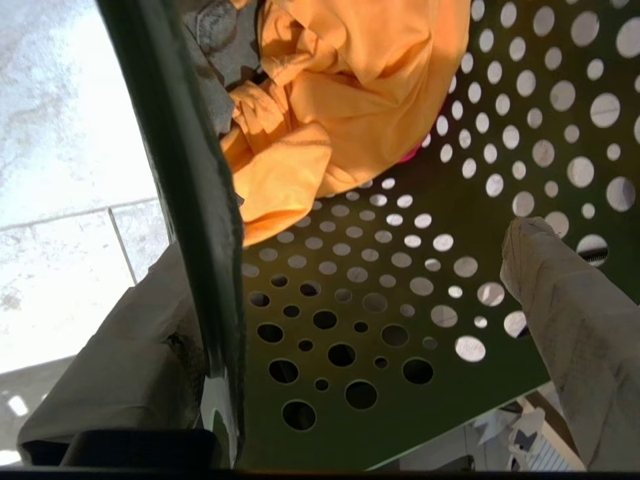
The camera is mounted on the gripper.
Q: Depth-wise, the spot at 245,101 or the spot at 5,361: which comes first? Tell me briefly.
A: The spot at 245,101, it seems.
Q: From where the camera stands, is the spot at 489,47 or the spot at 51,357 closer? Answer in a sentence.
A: That would be the spot at 489,47.
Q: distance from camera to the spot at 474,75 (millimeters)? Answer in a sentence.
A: It's 323 millimetres away.
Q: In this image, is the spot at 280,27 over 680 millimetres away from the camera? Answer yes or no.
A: no
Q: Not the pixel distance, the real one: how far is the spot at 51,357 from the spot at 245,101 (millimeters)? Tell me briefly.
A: approx 386 millimetres
